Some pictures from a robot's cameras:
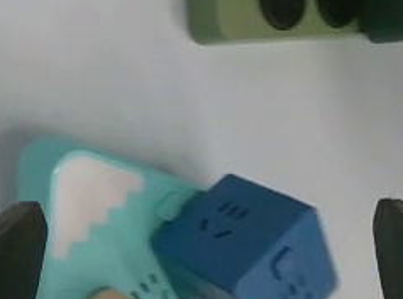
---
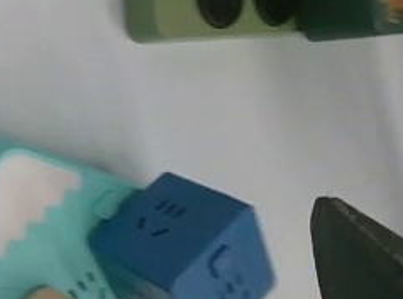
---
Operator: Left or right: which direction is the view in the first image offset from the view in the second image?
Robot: left
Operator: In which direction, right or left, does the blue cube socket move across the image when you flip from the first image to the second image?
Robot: left
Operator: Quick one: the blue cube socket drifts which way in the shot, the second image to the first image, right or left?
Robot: right
